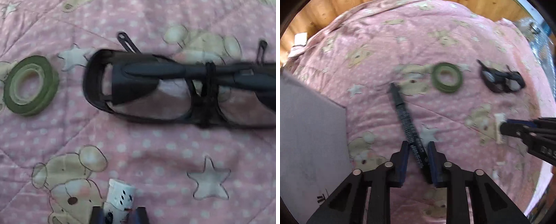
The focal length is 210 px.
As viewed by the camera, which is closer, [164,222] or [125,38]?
[164,222]

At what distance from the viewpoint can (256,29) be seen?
0.481 ft

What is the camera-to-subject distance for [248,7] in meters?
0.154

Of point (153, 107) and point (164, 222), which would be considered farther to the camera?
point (153, 107)

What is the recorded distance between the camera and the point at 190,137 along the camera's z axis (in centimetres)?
12.9

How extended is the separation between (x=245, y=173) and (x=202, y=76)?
66mm

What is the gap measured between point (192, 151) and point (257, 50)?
96mm

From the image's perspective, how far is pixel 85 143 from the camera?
0.136 metres

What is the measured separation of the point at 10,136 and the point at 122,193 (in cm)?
10.2

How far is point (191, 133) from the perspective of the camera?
0.425 ft

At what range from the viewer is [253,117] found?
0.128 m

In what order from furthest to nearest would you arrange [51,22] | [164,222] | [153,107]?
[51,22]
[153,107]
[164,222]

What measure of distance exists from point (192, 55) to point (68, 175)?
0.120m

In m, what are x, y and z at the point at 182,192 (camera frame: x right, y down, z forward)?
(0.028, 0.048, 0.121)

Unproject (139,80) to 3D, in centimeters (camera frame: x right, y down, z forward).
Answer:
(0.1, -1.8, 11.8)

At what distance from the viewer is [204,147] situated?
0.415ft

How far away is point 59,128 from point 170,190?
86 millimetres

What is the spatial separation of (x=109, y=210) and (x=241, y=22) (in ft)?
0.567

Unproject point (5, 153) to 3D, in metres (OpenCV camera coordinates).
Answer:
(-0.106, 0.029, 0.144)

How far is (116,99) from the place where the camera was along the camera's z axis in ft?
0.392

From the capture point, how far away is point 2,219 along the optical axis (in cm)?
13.0

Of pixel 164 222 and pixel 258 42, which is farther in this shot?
pixel 258 42

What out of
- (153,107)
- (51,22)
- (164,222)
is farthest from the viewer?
(51,22)
